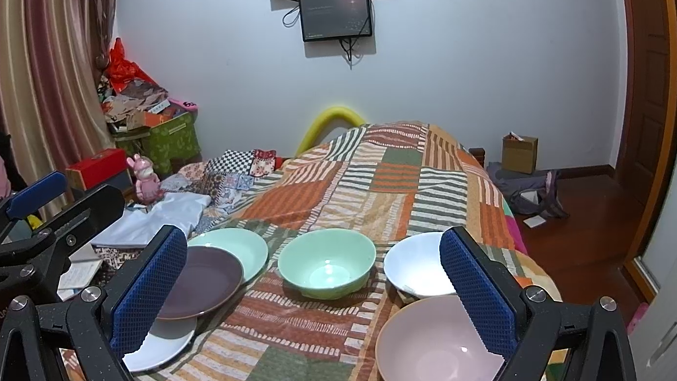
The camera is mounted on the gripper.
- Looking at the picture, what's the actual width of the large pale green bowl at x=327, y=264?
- 0.140 m
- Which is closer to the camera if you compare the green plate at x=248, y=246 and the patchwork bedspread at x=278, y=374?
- the patchwork bedspread
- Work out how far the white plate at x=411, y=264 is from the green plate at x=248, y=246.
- 0.303 m
